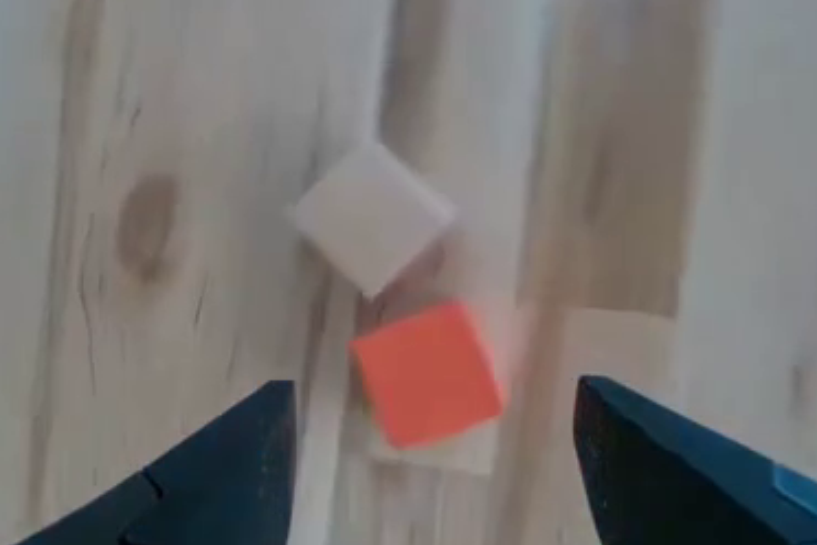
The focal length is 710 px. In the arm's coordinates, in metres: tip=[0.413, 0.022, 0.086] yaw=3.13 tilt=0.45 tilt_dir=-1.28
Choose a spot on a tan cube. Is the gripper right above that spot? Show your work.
Tan cube: at (367, 216)
Going straight down, the gripper lands at: (457, 379)
Error right in the image ≈ -0.022 m
Error up in the image ≈ 0.040 m
Image right, in the arm's axes = (cos(yaw), sin(yaw)) = (cos(3.13), sin(3.13)) = (-1.000, 0.012)
Image up, in the arm's axes = (-sin(yaw), cos(yaw)) = (-0.012, -1.000)
Move = error right × image right + error up × image up = -0.022 × (-1.000, 0.012) + 0.040 × (-0.012, -1.000) = (0.022, -0.040) m
Goal = tip + move = (0.413, 0.022) + (0.022, -0.040) = (0.435, -0.018) m
Distance to move = √(0.022² + (-0.040)²) = 0.046 m
Lined up (within 0.02 m)? 0.046 ≥ 0.02, so no
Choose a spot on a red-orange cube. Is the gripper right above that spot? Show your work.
Red-orange cube: at (427, 372)
Going straight down, the gripper lands at: (457, 379)
Error right in the image ≈ -0.008 m
Error up in the image ≈ 0.002 m
Image right, in the arm's axes = (cos(yaw), sin(yaw)) = (cos(3.13), sin(3.13)) = (-1.000, 0.012)
Image up, in the arm's axes = (-sin(yaw), cos(yaw)) = (-0.012, -1.000)
Move = error right × image right + error up × image up = -0.008 × (-1.000, 0.012) + 0.002 × (-0.012, -1.000) = (0.008, -0.002) m
Goal = tip + move = (0.413, 0.022) + (0.008, -0.002) = (0.421, 0.020) m
Distance to move = √(0.008² + (-0.002)²) = 0.008 m
Lined up (within 0.02 m)? 0.008 < 0.02, so yes
